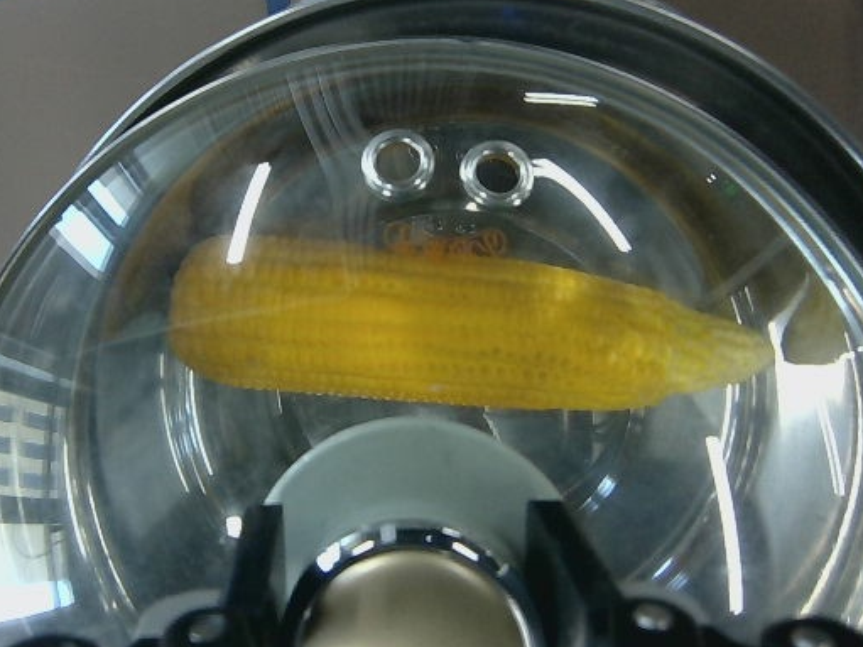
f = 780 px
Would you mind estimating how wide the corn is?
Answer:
Approx. 0.043 meters.
